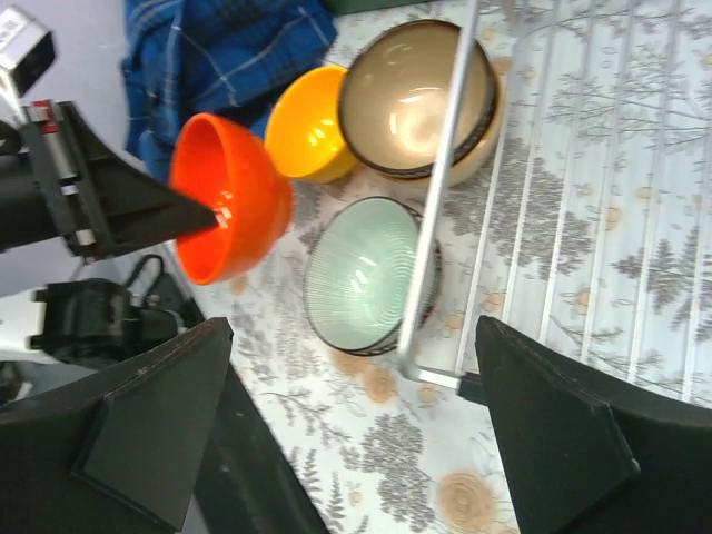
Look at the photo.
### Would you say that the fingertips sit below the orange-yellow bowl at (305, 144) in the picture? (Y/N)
Y.

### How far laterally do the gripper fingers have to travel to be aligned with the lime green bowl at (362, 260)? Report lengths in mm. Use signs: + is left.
-5

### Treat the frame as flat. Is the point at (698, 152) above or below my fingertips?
Above.

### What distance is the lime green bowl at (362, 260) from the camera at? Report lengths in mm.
347

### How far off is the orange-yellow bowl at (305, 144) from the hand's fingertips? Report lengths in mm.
327

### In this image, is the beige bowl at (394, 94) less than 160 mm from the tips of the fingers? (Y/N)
N.

